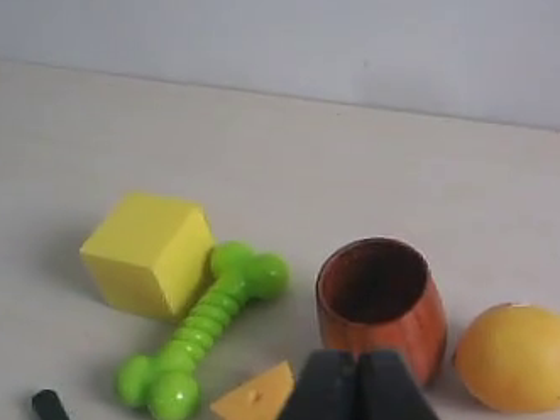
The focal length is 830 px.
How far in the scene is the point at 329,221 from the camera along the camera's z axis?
63.1cm

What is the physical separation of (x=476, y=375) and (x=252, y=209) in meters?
0.253

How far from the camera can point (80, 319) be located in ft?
2.004

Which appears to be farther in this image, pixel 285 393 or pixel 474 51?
pixel 474 51

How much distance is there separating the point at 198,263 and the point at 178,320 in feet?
0.136

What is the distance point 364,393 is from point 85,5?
75.2 centimetres

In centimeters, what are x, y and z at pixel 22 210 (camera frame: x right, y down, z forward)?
(-21.2, 0.0, 71.4)

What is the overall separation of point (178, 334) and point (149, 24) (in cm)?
34.2

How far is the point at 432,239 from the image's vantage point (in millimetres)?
594

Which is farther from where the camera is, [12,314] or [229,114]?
[229,114]

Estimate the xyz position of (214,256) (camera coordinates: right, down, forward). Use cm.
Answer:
(-4.6, 3.2, 59.0)

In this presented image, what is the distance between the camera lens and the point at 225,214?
65.9cm

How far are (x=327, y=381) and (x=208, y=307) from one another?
458 millimetres

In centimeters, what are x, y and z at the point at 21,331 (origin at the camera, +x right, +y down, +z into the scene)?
(-18.2, 8.5, 61.5)

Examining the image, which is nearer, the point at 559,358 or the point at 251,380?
the point at 559,358

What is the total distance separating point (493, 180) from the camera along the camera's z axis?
0.625 meters

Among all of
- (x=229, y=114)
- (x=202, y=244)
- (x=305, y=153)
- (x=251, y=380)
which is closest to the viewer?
(x=251, y=380)

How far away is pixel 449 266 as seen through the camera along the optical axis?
22.55 inches

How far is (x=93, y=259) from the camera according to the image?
0.572 meters

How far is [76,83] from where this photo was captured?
0.843 metres

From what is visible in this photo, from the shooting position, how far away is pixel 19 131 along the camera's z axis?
0.801m

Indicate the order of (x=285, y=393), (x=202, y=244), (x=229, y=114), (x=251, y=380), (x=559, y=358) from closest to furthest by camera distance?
1. (x=559, y=358)
2. (x=285, y=393)
3. (x=251, y=380)
4. (x=202, y=244)
5. (x=229, y=114)

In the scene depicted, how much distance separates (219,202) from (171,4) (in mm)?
194
